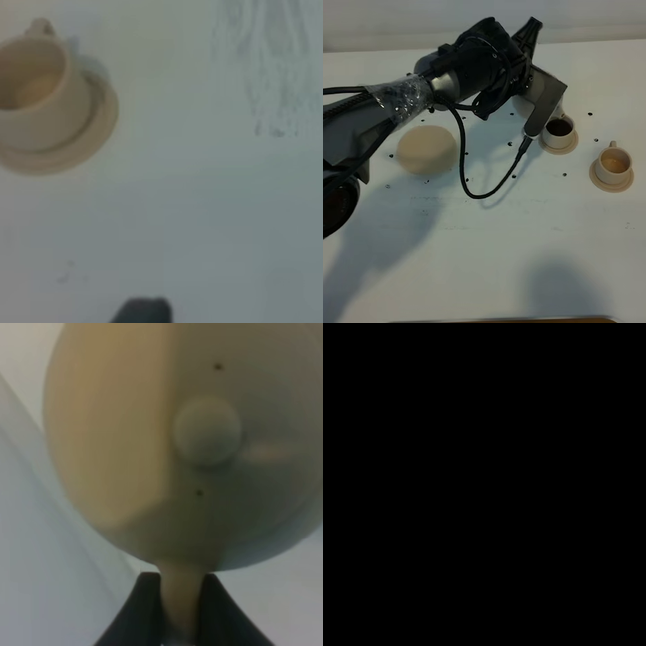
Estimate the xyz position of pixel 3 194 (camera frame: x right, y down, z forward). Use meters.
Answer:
(-0.088, 0.018, 0.483)

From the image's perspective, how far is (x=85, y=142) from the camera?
481mm

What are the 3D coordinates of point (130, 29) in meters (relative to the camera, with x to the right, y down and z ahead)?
(-0.020, -0.085, 0.538)

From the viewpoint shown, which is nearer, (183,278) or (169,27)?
(183,278)

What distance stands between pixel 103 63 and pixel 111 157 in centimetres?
7.5

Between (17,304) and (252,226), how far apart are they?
4.93 inches

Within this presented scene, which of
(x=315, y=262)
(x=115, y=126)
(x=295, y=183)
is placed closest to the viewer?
(x=315, y=262)

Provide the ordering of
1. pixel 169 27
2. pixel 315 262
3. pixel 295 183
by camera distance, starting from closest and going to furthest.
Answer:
pixel 315 262, pixel 295 183, pixel 169 27

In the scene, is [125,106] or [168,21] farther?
[168,21]

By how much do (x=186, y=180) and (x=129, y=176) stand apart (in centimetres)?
3.3

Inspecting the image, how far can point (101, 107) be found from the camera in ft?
1.624

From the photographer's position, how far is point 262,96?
48.1 cm

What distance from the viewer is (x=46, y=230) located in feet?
1.513

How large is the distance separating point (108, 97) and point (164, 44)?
0.053m

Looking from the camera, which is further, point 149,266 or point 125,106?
point 125,106

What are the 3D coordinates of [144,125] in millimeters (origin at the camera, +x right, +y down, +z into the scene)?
(-10, -21, 489)

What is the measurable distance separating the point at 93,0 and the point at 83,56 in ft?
0.165

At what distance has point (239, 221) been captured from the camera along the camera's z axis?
17.14 inches

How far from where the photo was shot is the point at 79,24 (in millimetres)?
552

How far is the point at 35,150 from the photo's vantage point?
1.558 feet

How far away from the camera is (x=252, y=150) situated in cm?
46.0

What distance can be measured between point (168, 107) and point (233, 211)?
86 mm

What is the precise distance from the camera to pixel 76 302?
43.0 centimetres
